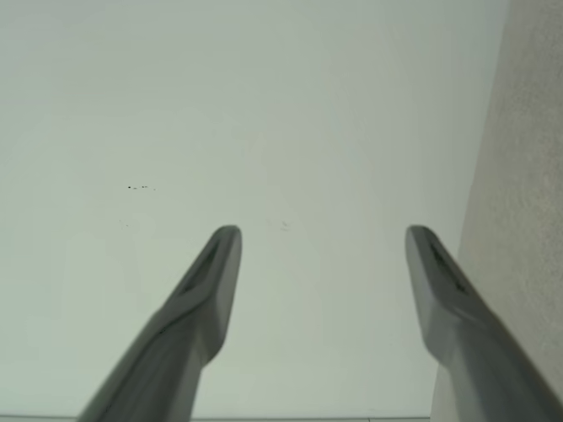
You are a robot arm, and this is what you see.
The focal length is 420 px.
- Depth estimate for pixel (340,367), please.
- around 97.3 cm
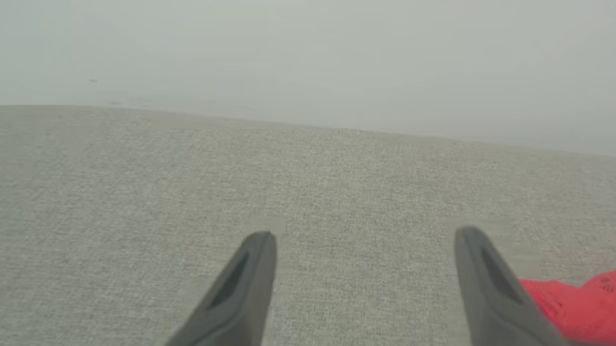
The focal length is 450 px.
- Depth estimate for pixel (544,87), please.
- around 54.1 cm
